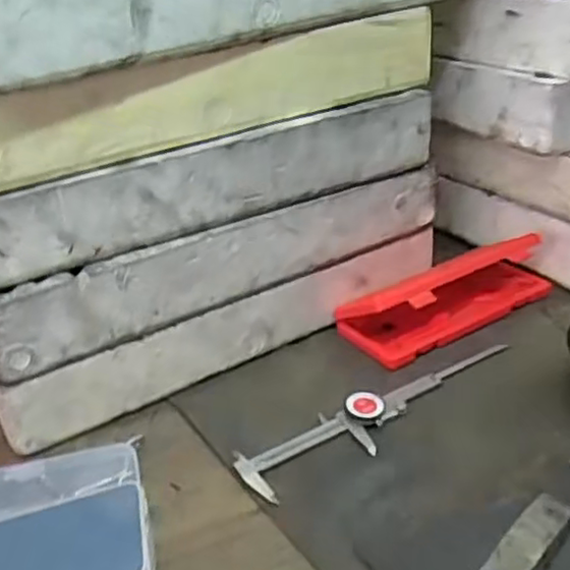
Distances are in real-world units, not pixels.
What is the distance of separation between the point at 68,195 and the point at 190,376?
253mm

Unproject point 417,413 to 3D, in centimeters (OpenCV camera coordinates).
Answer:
(12.8, 12.4, 70.4)

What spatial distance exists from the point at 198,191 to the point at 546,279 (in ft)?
1.586

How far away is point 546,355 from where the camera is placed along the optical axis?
0.776 m

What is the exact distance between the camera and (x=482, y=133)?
0.883m

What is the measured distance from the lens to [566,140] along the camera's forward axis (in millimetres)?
799

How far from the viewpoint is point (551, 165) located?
2.751ft

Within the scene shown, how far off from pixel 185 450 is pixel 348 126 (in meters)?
0.368

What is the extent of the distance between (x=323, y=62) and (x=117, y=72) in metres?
0.231

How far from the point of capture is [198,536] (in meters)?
0.590

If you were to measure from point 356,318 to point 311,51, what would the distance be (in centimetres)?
30.6

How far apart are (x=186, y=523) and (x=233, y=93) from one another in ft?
1.286

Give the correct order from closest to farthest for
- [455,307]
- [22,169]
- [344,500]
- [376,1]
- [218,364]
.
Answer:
[22,169] < [344,500] < [376,1] < [218,364] < [455,307]

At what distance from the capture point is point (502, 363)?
30.19 inches

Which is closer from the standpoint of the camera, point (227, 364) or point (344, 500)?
point (344, 500)

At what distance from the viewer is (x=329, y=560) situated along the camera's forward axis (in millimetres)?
566

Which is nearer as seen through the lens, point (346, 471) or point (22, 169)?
point (22, 169)

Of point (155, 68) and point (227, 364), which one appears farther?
point (227, 364)

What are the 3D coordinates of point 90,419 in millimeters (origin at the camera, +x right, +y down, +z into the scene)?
(-198, 135, 685)

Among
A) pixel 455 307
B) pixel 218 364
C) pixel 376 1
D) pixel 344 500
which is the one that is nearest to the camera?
pixel 344 500

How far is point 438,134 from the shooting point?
96.4cm

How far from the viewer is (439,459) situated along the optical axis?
2.129 feet

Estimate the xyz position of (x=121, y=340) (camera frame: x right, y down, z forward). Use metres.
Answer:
(-0.163, 0.055, 0.669)
